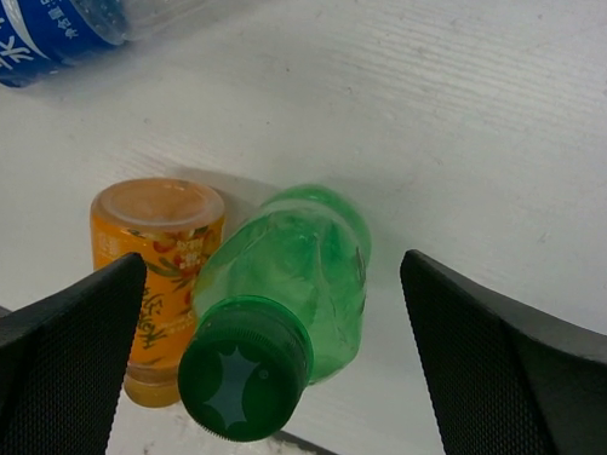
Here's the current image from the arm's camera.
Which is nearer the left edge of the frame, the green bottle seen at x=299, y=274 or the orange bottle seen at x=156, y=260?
The orange bottle
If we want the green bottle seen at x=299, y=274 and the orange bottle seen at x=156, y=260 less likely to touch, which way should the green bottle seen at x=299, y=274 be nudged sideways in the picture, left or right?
Right
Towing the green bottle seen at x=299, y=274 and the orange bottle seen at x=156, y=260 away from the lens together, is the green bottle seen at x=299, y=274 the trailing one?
Yes
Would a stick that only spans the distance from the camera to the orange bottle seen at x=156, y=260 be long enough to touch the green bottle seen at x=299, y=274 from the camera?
Yes
